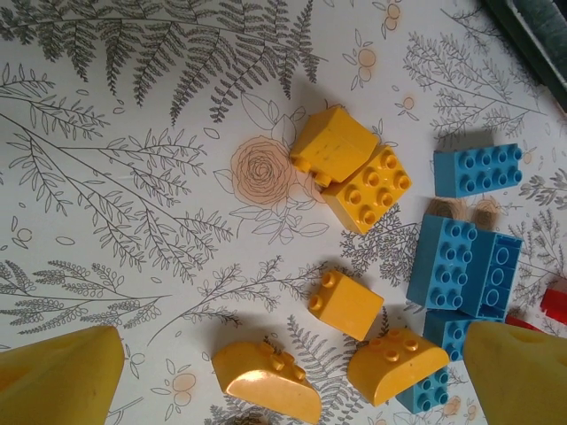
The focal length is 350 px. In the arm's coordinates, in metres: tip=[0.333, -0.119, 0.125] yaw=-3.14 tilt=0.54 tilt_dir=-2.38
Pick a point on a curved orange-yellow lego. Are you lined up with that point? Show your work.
Curved orange-yellow lego: at (262, 376)
Where the gripper would land: (213, 259)
Offset right in the image ≈ 0.017 m
Offset up in the image ≈ -0.058 m
Image right, in the arm's axes = (cos(yaw), sin(yaw)) = (cos(-3.14), sin(-3.14)) = (-1.000, -0.002)
Image up, in the arm's axes = (-sin(yaw), cos(yaw)) = (0.002, -1.000)
Move = offset right × image right + offset up × image up = 0.017 × (-1.000, -0.002) + (-0.058) × (0.002, -1.000) = (-0.017, 0.058) m
New position = tip + move = (0.333, -0.119) + (-0.017, 0.058) = (0.316, -0.061) m
Length of the move = √((-0.017)² + 0.058²) = 0.060 m
Lined up (within 0.02 m)? 0.060 ≥ 0.02, so no
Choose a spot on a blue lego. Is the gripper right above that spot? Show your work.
Blue lego: at (471, 172)
Where the gripper would land: (213, 259)
Offset right in the image ≈ 0.175 m
Offset up in the image ≈ 0.048 m
Image right, in the arm's axes = (cos(yaw), sin(yaw)) = (cos(-3.14), sin(-3.14)) = (-1.000, -0.002)
Image up, in the arm's axes = (-sin(yaw), cos(yaw)) = (0.002, -1.000)
Move = offset right × image right + offset up × image up = 0.175 × (-1.000, -0.002) + 0.048 × (0.002, -1.000) = (-0.175, -0.048) m
New position = tip + move = (0.333, -0.119) + (-0.175, -0.048) = (0.158, -0.167) m
Length of the move = √((-0.175)² + (-0.048)²) = 0.181 m
Lined up (within 0.02 m)? 0.181 ≥ 0.02, so no
